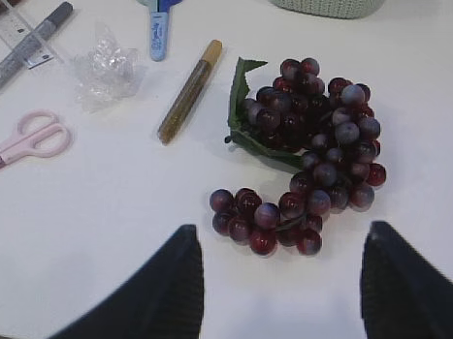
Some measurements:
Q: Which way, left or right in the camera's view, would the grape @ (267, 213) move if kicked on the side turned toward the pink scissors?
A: right
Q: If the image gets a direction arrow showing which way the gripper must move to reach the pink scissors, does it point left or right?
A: left
